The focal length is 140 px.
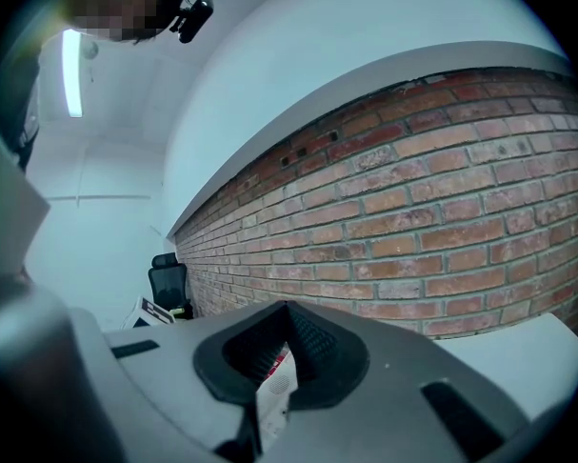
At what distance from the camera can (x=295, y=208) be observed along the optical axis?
48.5cm

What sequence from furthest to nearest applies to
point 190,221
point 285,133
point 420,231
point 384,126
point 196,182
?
1. point 190,221
2. point 196,182
3. point 285,133
4. point 384,126
5. point 420,231

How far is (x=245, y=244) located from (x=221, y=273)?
36.6 centimetres

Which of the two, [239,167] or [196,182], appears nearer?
[239,167]

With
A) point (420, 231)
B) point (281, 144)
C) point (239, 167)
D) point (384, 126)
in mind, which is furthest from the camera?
point (239, 167)

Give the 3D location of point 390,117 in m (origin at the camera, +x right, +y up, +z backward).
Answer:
(0.268, 0.304, -0.274)

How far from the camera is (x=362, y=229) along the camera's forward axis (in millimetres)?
355

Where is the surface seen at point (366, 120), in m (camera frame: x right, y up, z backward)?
(0.215, 0.312, -0.316)

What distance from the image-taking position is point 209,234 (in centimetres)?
96.4

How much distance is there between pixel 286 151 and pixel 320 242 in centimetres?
35.0

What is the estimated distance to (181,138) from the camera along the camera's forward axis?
108.4 centimetres

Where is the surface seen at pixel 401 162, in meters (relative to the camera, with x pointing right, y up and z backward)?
(0.275, 0.171, -0.281)

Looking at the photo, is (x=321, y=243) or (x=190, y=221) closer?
(x=321, y=243)

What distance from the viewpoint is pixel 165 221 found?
1675 millimetres

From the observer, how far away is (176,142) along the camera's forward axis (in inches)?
49.16

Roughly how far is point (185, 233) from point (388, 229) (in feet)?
5.915

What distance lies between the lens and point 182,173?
963mm

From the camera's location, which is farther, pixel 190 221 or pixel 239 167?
pixel 190 221

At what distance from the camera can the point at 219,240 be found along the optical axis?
0.857 meters

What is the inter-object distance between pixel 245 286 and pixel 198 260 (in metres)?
0.753

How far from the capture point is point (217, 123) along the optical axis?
560 mm

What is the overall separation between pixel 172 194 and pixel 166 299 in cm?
120.4

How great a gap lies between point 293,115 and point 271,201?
0.308 m
